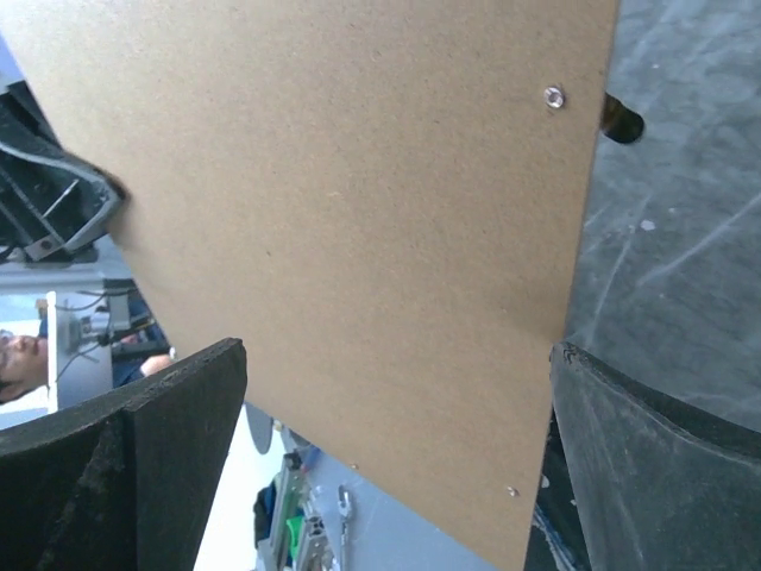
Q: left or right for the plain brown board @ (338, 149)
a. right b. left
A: b
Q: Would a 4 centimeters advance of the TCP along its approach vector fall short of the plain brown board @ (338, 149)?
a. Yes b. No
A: a
